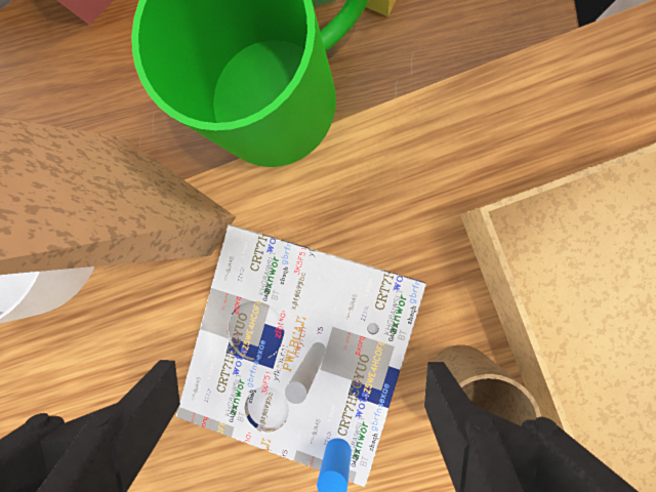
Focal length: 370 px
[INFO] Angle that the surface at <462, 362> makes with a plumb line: 3 degrees
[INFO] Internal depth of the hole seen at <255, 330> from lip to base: 0.3 cm
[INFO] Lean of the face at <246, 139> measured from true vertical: 0 degrees
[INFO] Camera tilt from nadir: 8 degrees
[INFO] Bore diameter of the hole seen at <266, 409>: 2.7 cm
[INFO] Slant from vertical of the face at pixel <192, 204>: 10 degrees
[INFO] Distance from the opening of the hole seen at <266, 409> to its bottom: 0.5 cm
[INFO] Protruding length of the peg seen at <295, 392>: 6.0 cm
